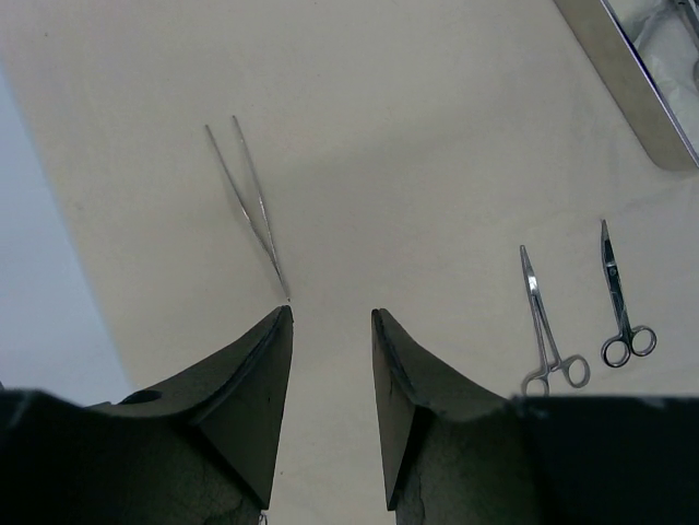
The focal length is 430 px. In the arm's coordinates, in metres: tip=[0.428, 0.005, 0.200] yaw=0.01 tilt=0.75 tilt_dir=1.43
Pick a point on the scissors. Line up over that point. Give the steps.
Scissors: at (549, 366)
Where the gripper would land: (310, 255)
Offset right in the picture ≈ 0.207 m
Offset up in the picture ≈ -0.099 m
Picture right, in the arm's axes = (cos(yaw), sin(yaw)) = (cos(0.01), sin(0.01)) = (1.000, 0.010)
Picture up, in the arm's axes = (-sin(yaw), cos(yaw)) = (-0.010, 1.000)
Move = offset right × picture right + offset up × picture up = 0.207 × (1.000, 0.010) + (-0.099) × (-0.010, 1.000) = (0.208, -0.097) m
Goal = tip + move = (0.428, 0.005) + (0.208, -0.097) = (0.636, -0.092) m
Distance to move = √(0.208² + (-0.097)²) = 0.230 m
Lined up already (within 0.02 m)? 0.230 ≥ 0.02, so no
